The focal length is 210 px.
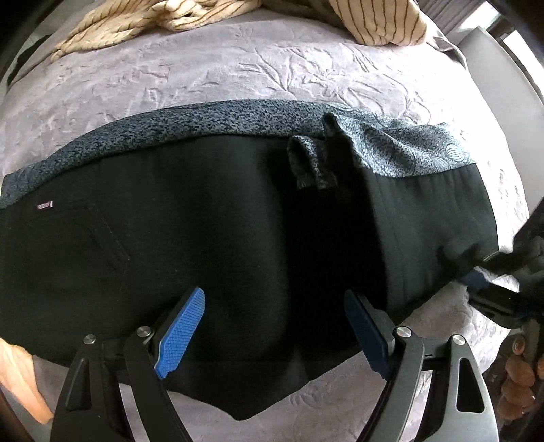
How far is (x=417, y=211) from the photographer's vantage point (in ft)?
0.436

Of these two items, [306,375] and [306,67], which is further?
[306,67]

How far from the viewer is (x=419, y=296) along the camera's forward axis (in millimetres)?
115

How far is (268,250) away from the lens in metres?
0.124

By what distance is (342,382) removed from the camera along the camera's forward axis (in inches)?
4.98

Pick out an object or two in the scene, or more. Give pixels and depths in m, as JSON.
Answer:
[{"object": "bed", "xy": [203, 74], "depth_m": 0.148}]

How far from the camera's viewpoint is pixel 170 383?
3.90 inches

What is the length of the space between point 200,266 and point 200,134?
0.088 metres

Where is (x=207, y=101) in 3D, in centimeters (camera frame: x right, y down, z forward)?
(-5.5, -10.9, 14.6)

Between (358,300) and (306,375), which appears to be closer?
(358,300)

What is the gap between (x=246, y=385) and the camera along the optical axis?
108mm

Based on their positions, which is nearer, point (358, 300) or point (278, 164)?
point (358, 300)

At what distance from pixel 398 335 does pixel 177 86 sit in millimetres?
235

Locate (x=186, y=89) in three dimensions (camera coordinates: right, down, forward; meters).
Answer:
(-0.078, -0.126, 0.144)

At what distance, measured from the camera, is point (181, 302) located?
0.092m

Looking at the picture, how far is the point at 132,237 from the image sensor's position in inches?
4.44

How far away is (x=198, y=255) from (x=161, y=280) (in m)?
0.029

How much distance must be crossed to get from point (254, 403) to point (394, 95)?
1.056ft
